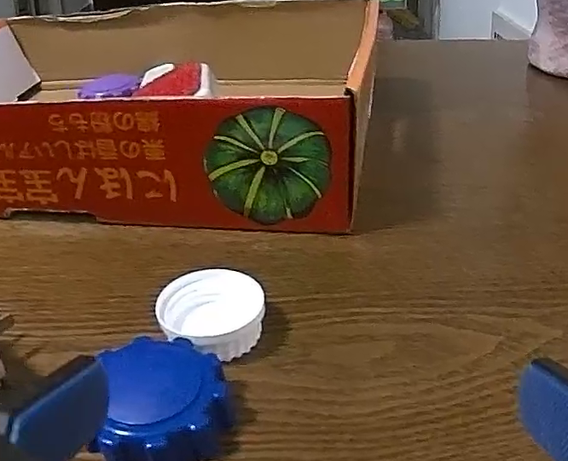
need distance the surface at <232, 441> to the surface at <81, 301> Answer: Roughly 10.8 cm
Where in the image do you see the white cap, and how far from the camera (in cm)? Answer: <212, 310>, 23.5 cm
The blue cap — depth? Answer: Roughly 19.4 cm
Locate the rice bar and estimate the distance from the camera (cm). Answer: Rice bar not found
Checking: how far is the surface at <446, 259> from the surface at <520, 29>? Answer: Roughly 116.0 cm
